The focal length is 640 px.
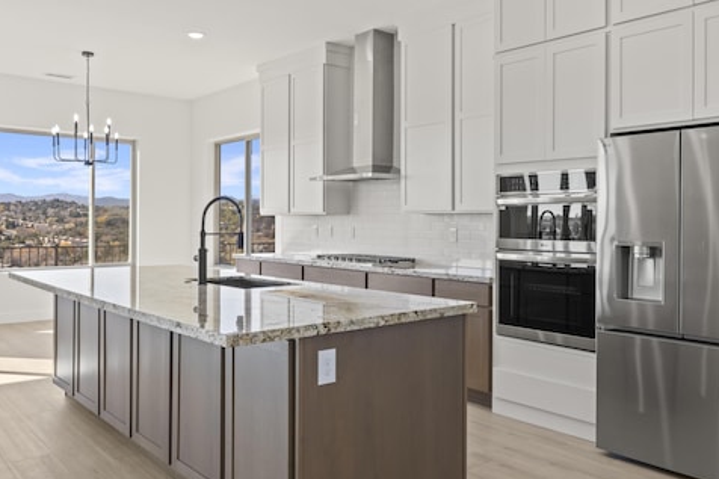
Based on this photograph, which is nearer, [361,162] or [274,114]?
[361,162]

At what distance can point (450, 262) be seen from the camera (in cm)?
511

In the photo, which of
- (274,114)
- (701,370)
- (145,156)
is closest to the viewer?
(701,370)

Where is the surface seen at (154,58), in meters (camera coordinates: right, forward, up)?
(-2.03, 6.35, 1.80)

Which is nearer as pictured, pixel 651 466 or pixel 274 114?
pixel 651 466

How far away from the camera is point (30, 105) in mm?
7297

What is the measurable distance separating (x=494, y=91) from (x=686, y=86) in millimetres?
1192

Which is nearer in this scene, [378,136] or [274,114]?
[378,136]

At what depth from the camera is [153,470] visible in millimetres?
3116

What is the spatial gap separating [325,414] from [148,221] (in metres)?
6.67

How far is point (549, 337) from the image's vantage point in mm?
3683

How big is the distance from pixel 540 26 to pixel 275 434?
2.79 meters

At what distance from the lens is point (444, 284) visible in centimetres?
434

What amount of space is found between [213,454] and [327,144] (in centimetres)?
375

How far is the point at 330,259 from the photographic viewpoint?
5.65 m

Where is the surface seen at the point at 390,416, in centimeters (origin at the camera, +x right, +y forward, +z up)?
(11, 238, -65)

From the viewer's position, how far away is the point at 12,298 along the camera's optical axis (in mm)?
7227

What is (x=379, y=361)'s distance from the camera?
2.34 m

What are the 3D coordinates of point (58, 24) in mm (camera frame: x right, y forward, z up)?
(-2497, 5287, 1778)

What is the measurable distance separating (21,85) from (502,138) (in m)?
5.83

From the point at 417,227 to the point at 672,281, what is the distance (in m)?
2.64

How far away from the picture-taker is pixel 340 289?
10.3ft

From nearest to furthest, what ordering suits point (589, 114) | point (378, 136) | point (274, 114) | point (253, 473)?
point (253, 473) < point (589, 114) < point (378, 136) < point (274, 114)
